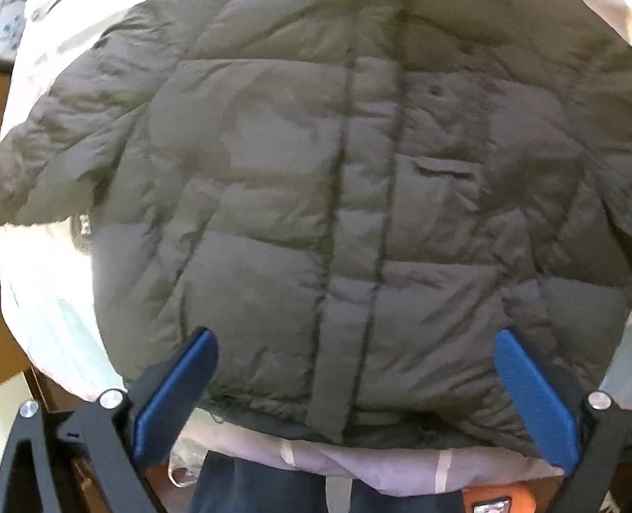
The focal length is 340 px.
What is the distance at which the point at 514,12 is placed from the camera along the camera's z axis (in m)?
0.21

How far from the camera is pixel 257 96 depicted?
281mm

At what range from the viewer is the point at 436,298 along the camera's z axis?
279 mm

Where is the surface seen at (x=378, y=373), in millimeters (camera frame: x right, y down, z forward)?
(54, 105, 289)

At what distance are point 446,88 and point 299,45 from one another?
0.14 meters

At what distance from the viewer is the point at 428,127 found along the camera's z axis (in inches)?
10.35

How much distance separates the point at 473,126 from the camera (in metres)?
0.25

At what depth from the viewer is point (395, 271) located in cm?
28.7

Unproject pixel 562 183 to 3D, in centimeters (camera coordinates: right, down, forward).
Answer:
(21.8, -6.3, 24.0)

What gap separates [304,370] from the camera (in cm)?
30.7

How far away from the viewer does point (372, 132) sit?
27.3cm

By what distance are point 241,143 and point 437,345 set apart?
250mm

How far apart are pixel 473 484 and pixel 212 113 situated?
539 mm

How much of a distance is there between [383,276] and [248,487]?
0.35 metres

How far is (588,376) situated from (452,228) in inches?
8.57

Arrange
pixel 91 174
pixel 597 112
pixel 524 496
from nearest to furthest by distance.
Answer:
pixel 597 112 < pixel 91 174 < pixel 524 496

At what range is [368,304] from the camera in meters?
0.29

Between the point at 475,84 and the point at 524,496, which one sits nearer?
the point at 475,84

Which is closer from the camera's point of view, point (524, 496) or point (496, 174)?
point (496, 174)

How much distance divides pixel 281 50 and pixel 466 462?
499 mm

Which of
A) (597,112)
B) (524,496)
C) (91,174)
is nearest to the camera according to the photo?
(597,112)

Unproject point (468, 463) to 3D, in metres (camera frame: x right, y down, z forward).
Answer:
(0.179, 0.263, 0.335)
